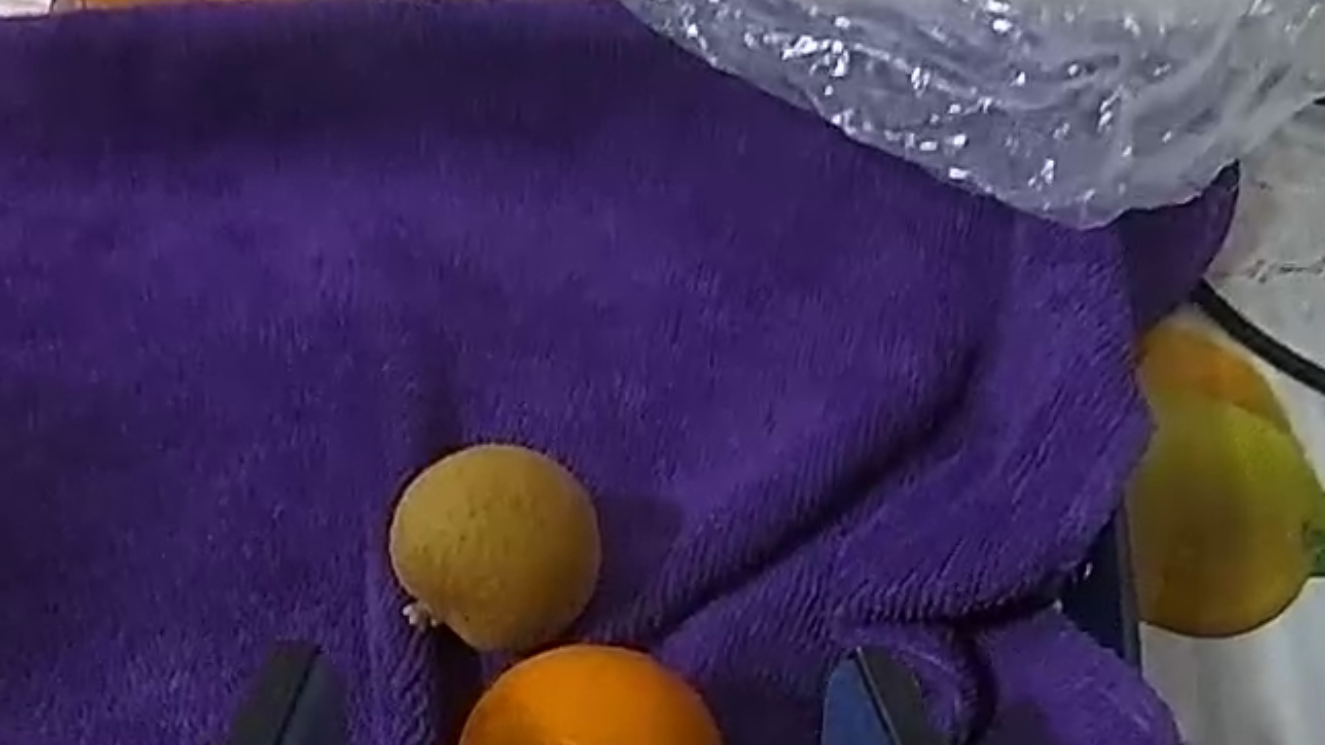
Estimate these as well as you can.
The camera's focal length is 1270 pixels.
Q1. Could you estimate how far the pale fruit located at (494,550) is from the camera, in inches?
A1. I'd estimate 6.3 in.

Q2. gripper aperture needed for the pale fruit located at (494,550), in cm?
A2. Around 2.8 cm, I'd say.

